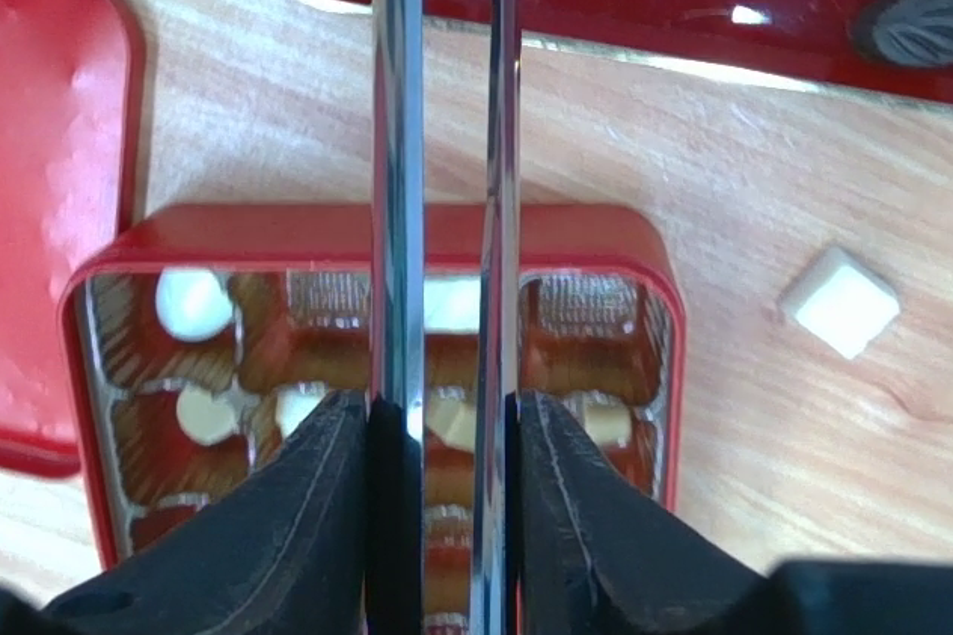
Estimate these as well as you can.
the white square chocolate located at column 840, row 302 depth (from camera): 30.4 centimetres
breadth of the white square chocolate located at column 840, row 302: 3.0 centimetres
